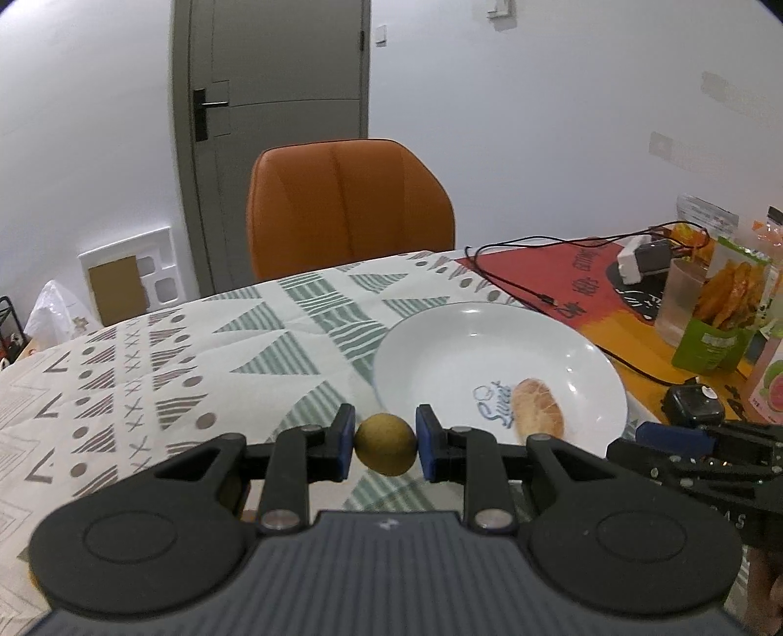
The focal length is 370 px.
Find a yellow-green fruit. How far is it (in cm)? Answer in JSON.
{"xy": [384, 442], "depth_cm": 12.9}
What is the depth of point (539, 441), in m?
0.10
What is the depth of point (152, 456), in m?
0.22
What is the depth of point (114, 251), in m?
1.22
